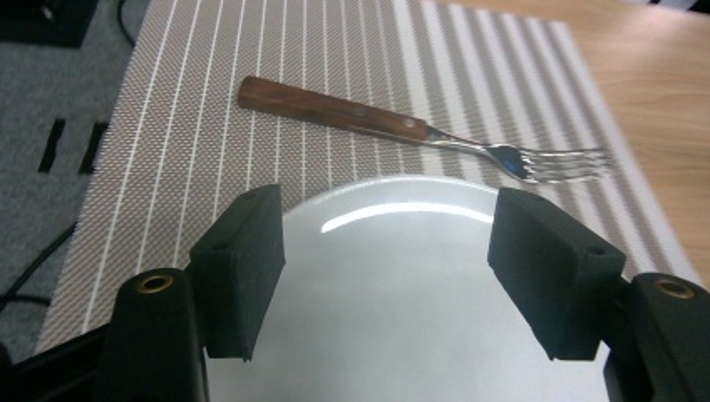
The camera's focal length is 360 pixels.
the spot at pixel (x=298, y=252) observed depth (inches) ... 5.7
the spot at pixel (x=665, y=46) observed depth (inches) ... 12.4
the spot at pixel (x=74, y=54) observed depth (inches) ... 36.5
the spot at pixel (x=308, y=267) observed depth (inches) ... 5.7
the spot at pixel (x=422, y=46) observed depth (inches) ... 9.5
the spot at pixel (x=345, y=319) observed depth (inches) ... 5.7
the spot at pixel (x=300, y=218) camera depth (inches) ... 5.7
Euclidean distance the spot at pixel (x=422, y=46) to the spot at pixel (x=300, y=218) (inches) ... 6.4
